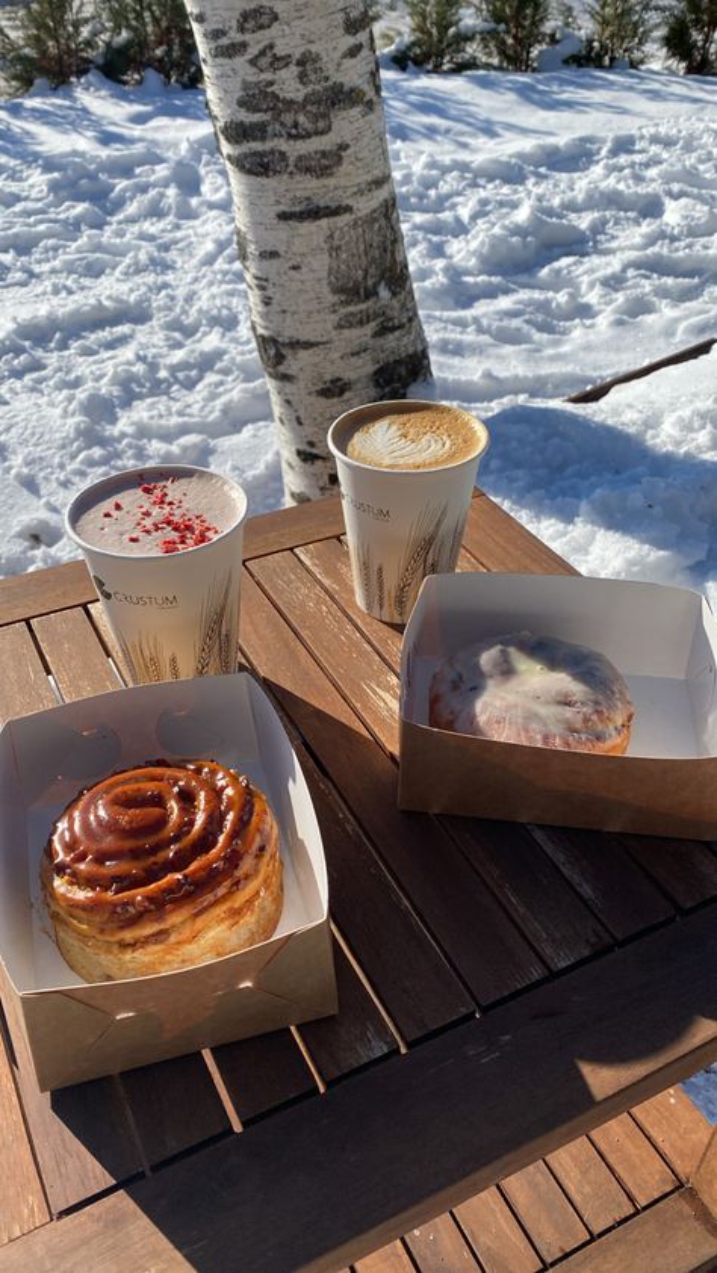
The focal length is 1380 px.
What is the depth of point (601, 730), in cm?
65.2
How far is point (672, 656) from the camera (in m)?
0.72
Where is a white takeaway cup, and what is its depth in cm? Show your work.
Location: (400, 513)
Edges: (397, 622), (404, 399)
Span in the image = sqrt((404 - 397)^2 + (622 - 399)^2) = 223 px
Physical span ≈ 12.4 cm
Distance = focal length * physical span / span in the image = 1380 * 12.4 / 223 = 76.7 cm
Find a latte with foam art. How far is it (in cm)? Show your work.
Location: (418, 439)
Edges: (347, 446), (486, 433)
Span in the image = sqrt((486 - 347)^2 + (446 - 433)^2) = 140 px
Physical span ≈ 7.9 cm
Distance = focal length * physical span / span in the image = 1380 * 7.9 / 140 = 77.9 cm
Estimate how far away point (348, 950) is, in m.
0.63
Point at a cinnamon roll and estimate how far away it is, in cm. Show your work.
Location: (162, 870)
Edges: (53, 918), (274, 821)
Span in the image = sqrt((274 - 53)^2 + (918 - 821)^2) = 241 px
Physical span ≈ 10.3 cm
Distance = focal length * physical span / span in the image = 1380 * 10.3 / 241 = 59.0 cm
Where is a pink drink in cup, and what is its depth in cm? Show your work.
Location: (165, 566)
Edges: (144, 467), (191, 675)
Span in the image = sqrt((191 - 144)^2 + (675 - 467)^2) = 213 px
Physical span ≈ 11.0 cm
Distance = focal length * physical span / span in the image = 1380 * 11.0 / 213 = 71.3 cm
